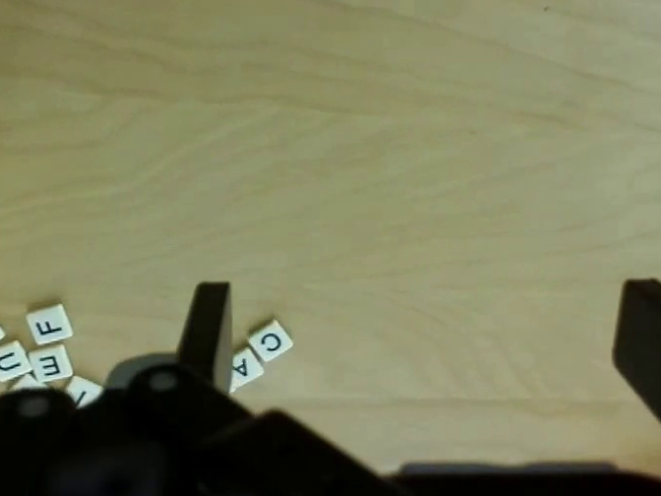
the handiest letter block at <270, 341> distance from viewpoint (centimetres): 39.5
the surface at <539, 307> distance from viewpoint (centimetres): 42.2
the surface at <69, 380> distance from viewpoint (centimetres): 38.7
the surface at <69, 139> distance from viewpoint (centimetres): 33.7
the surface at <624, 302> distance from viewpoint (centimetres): 16.0
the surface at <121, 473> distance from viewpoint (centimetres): 11.3
